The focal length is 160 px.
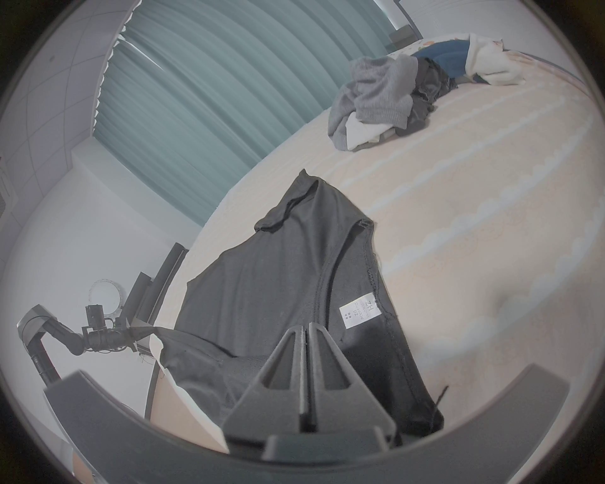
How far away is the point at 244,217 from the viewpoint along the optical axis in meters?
0.52

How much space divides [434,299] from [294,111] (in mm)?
1572

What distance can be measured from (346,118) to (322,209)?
0.789ft

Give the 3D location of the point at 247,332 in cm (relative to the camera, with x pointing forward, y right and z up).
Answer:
(18.4, -6.9, -11.3)

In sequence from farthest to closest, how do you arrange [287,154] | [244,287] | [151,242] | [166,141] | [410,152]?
[151,242] > [166,141] > [287,154] > [244,287] > [410,152]

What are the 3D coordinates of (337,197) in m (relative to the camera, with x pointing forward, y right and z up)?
(0.212, 0.047, 0.060)

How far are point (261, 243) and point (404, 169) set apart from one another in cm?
25.7

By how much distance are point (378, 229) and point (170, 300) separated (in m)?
0.94

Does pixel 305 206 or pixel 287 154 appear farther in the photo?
pixel 287 154

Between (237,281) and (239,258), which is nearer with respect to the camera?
(237,281)

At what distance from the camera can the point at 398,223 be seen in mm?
146

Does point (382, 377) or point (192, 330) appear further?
point (192, 330)

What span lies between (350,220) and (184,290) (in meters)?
0.70

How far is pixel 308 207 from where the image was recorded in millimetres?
250

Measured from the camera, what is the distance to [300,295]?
16.4 cm

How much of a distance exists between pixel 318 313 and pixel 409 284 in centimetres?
8.1

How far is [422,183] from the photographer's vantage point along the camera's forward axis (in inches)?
5.85

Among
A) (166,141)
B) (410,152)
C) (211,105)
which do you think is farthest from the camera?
(166,141)

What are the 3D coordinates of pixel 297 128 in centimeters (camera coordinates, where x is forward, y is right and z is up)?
(126.7, -3.5, 100.4)

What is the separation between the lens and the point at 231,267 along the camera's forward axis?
32.5cm

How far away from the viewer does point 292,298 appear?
0.556 feet

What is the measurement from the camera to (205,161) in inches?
61.42

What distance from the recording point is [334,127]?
0.34m
